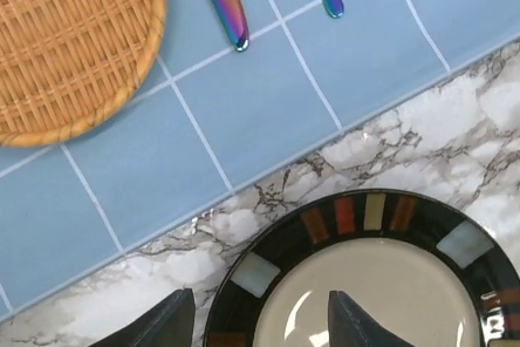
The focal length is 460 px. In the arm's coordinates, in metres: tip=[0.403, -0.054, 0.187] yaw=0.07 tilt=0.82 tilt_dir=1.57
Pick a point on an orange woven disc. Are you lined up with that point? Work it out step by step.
Orange woven disc: pixel (20, 39)
Going straight down, the gripper lands at: (253, 260)
Gap right in the image ≈ -0.141 m
Gap up in the image ≈ 0.136 m
Image right, in the arm's axes = (cos(yaw), sin(yaw)) = (cos(0.07), sin(0.07)) = (0.998, 0.070)
Image up, in the arm's axes = (-sin(yaw), cos(yaw)) = (-0.070, 0.998)
Move = gap right × image right + gap up × image up = -0.141 × (0.998, 0.070) + 0.136 × (-0.070, 0.998) = (-0.150, 0.126) m
Goal = tip + move = (0.403, -0.054) + (-0.150, 0.126) = (0.253, 0.072) m
Distance to move = √((-0.150)² + 0.126²) = 0.196 m
Lined up (within 0.02 m)? 0.196 ≥ 0.02, so no
